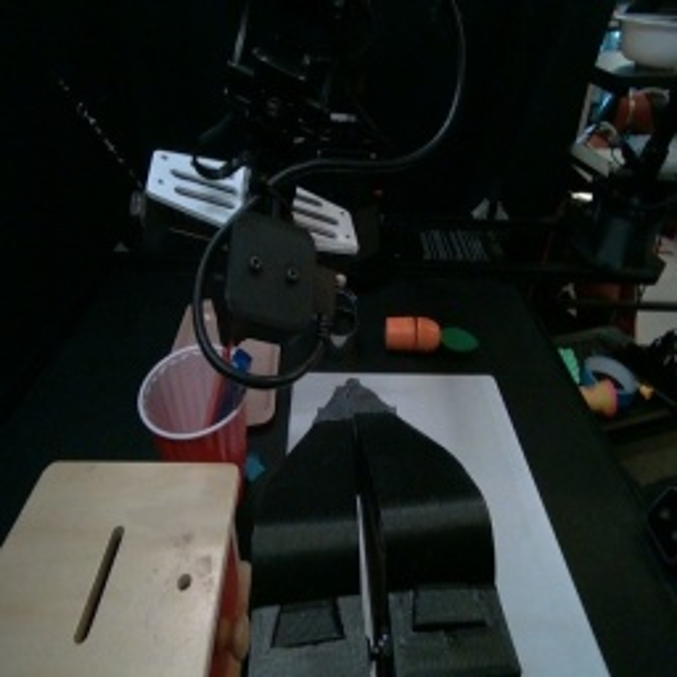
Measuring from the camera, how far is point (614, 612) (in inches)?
14.91

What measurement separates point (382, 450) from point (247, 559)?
1.66 inches

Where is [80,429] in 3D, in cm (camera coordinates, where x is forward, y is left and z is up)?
(51.1, 32.7, -8.0)

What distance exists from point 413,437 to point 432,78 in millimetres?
764

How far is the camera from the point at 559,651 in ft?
1.15

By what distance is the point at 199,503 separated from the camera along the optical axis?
295 millimetres

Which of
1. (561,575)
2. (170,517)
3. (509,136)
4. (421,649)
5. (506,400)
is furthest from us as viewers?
(509,136)

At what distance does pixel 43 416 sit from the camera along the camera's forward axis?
52.6 centimetres

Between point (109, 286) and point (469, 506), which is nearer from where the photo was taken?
point (469, 506)

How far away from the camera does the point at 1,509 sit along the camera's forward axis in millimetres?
436

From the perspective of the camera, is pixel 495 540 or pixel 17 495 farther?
pixel 17 495

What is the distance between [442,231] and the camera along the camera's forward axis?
0.86 meters

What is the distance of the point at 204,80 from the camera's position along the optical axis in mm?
744

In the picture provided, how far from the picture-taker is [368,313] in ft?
2.27

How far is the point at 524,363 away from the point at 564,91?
0.41 m

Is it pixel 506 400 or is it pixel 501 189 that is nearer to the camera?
pixel 506 400

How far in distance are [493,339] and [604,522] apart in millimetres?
263

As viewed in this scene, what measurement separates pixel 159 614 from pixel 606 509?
460 mm

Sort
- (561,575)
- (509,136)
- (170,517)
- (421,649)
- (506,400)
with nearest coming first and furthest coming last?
1. (421,649)
2. (170,517)
3. (561,575)
4. (506,400)
5. (509,136)

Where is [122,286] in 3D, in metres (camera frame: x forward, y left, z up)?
(0.726, 0.387, 0.079)

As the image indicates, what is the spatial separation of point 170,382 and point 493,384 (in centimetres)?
42.8

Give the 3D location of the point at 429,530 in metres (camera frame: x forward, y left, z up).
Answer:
(0.072, -0.016, -0.025)

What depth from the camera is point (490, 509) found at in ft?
0.24
